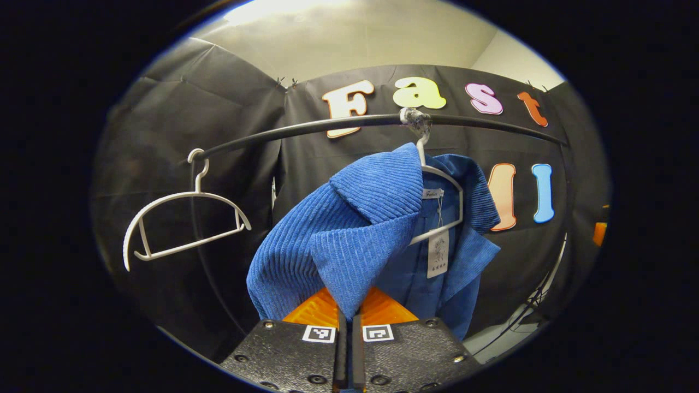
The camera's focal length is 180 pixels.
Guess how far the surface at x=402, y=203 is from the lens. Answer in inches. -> 4.5 inches
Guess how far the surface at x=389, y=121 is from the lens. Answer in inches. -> 7.6 inches
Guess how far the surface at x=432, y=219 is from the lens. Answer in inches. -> 8.9 inches
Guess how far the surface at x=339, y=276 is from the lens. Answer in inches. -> 3.7 inches
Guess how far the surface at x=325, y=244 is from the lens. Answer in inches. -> 4.0 inches
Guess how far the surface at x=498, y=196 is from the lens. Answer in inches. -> 19.2 inches
